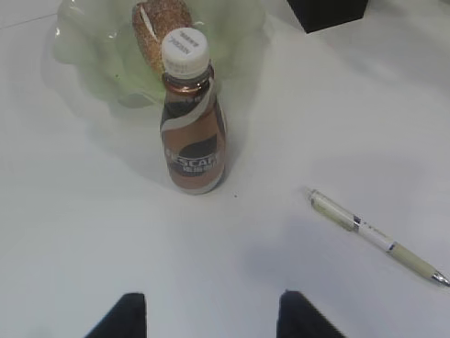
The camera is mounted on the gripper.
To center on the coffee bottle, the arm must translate left.
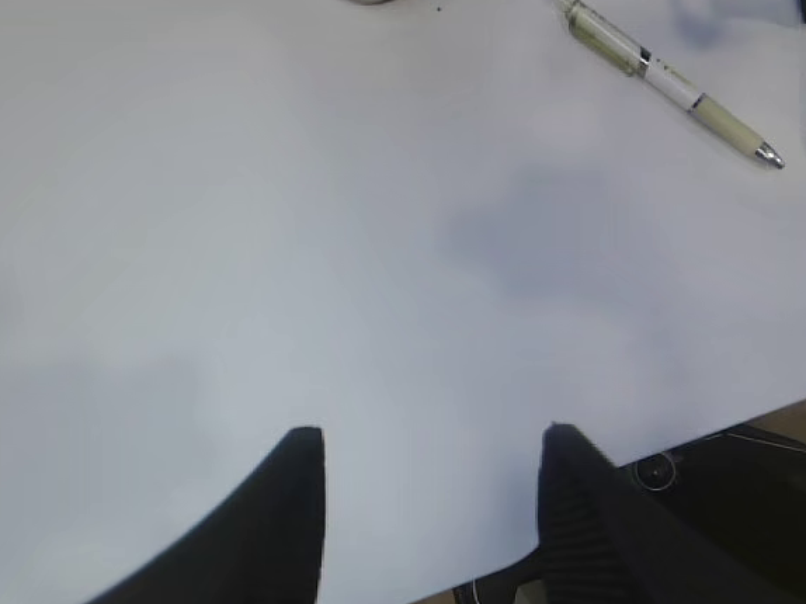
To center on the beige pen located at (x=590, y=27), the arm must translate right.
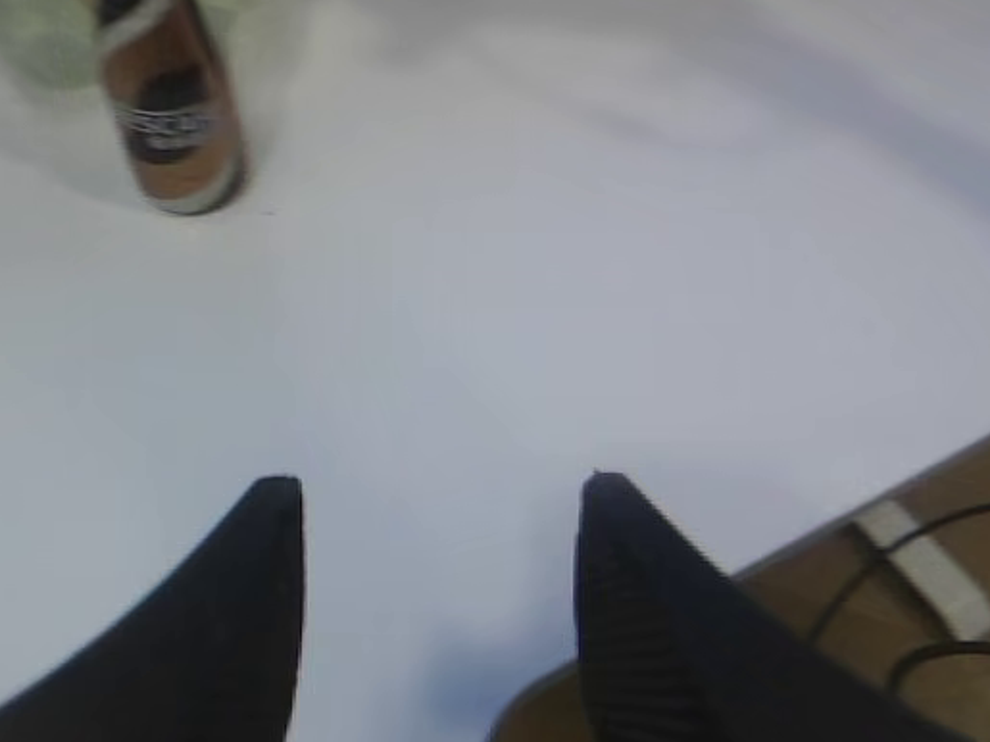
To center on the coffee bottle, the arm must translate left.
